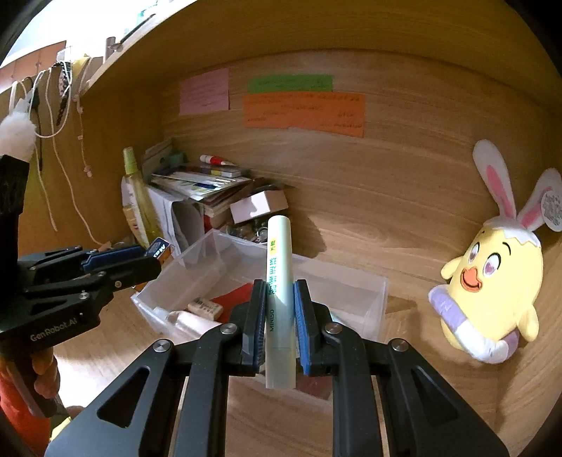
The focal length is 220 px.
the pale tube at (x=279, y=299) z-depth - 11.1 centimeters
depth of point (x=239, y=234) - 34.8 centimeters
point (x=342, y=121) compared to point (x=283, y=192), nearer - point (x=342, y=121)
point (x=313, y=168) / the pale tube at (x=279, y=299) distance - 26.9 centimeters
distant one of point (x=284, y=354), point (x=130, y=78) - point (x=130, y=78)
